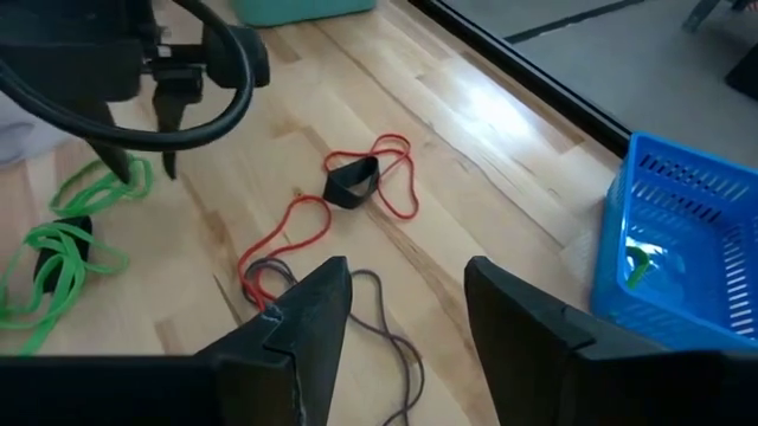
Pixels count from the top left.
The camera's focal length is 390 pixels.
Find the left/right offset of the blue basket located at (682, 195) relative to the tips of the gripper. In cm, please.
right by 23.7
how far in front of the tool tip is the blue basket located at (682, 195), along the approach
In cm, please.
19.8
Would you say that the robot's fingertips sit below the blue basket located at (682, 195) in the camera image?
yes
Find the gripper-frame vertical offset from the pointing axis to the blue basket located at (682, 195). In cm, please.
down by 4.3
